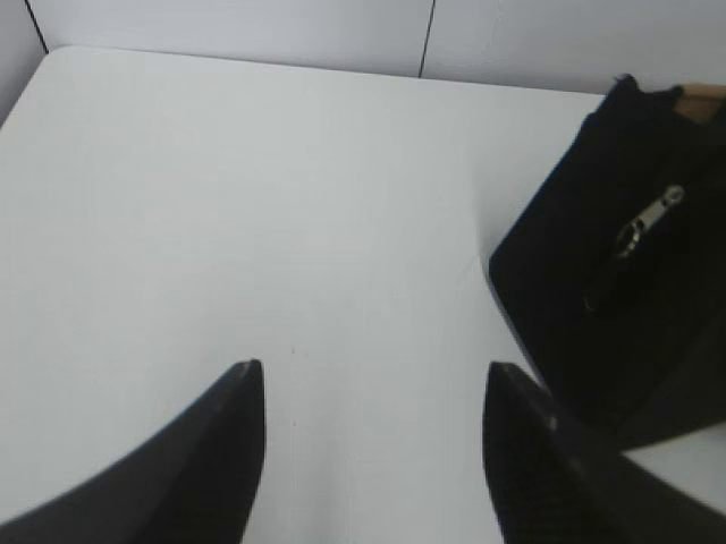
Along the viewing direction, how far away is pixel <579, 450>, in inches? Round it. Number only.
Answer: 3
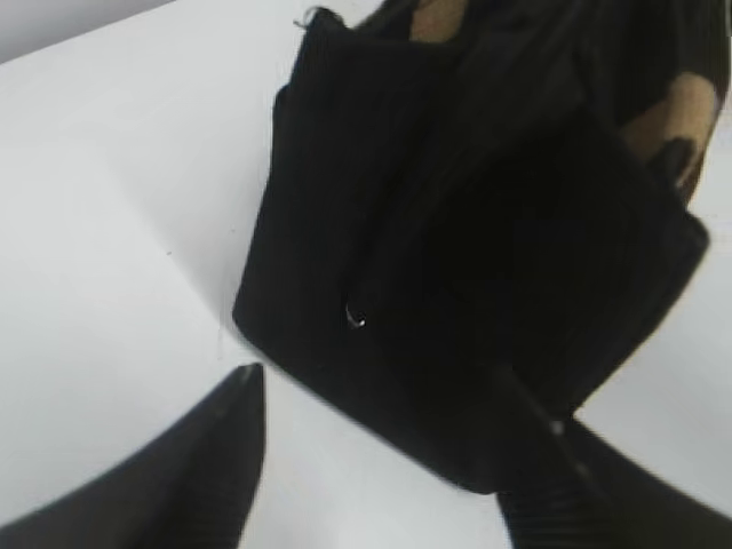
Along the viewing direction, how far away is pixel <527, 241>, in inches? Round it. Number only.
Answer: 7
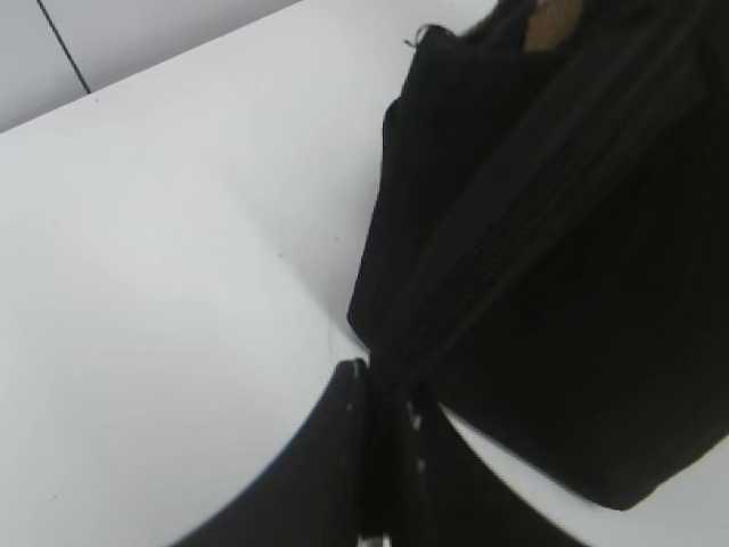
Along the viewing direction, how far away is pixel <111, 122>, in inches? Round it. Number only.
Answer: 14
